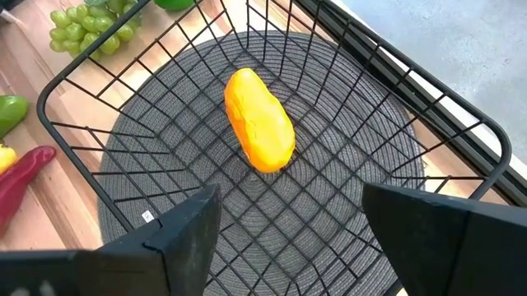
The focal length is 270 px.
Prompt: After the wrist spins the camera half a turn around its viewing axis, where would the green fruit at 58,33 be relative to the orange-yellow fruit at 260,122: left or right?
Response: right

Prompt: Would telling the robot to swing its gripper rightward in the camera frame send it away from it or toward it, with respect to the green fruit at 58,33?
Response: away from it

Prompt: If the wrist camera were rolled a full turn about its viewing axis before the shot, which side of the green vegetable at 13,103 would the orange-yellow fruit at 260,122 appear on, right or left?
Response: right

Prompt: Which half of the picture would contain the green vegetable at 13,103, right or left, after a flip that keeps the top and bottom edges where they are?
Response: right

